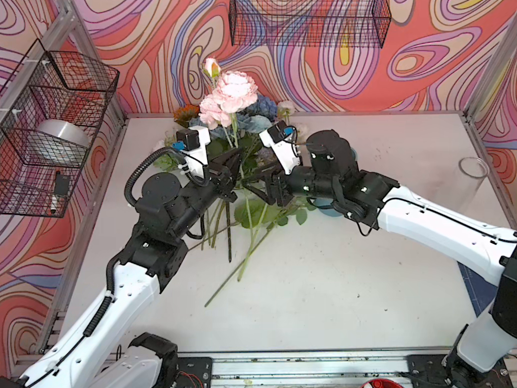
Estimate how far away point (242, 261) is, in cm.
88.9
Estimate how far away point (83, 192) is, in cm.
105.2
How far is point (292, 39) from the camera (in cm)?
110.2
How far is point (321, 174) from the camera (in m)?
0.617
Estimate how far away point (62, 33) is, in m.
0.891
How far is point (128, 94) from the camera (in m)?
1.212
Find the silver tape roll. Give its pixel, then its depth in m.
(67, 143), 0.712 m
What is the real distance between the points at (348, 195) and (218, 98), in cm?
27.1
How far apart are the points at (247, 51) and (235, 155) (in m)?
0.516
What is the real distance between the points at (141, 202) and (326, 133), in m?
0.309
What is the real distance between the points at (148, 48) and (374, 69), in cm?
69.5
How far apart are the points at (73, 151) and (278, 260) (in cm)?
52.5
